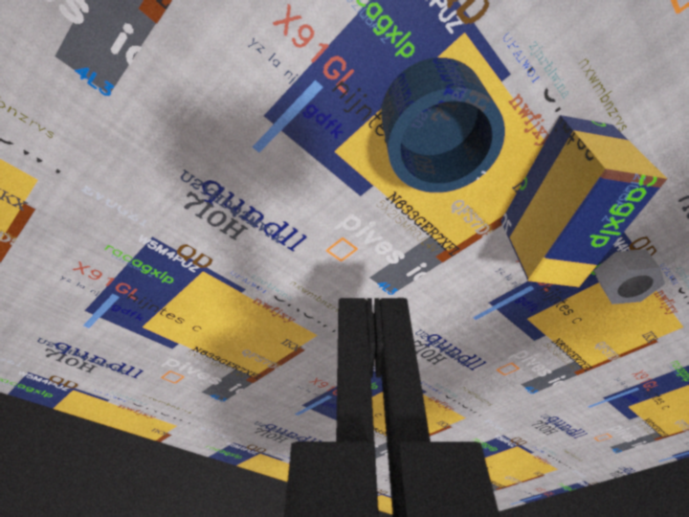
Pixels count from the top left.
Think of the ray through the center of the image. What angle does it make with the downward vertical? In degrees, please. Roughly 44 degrees
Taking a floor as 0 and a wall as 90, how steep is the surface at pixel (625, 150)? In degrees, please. Roughly 90 degrees
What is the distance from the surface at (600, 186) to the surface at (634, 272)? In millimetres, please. Roughly 94 millimeters
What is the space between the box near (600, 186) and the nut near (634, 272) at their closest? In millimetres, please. Roughly 45 millimeters
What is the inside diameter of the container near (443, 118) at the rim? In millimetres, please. Roughly 31 millimeters
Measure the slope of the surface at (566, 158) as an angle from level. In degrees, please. Roughly 90 degrees
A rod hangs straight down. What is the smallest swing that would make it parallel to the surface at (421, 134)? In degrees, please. Roughly 90 degrees
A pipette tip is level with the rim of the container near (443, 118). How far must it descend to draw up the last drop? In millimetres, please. Roughly 20 millimeters
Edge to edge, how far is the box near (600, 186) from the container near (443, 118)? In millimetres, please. Roughly 30 millimeters
